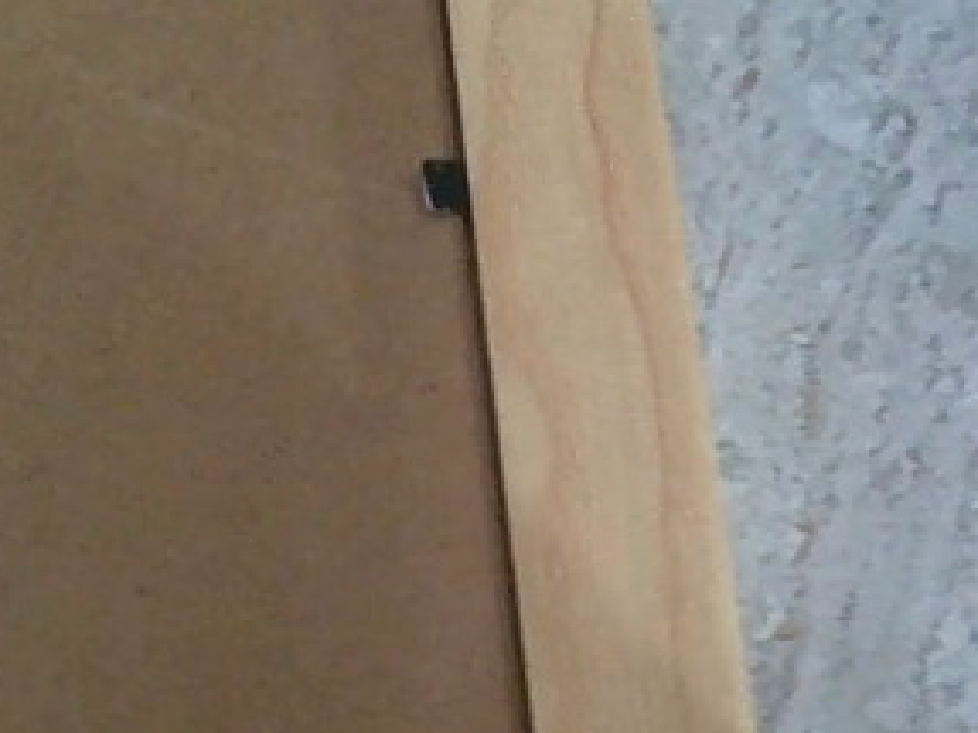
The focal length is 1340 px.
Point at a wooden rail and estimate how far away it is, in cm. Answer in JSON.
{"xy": [598, 506], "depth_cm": 10.3}
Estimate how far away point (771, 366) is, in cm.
11.0
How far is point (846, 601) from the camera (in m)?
0.11
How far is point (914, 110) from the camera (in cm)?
11.3
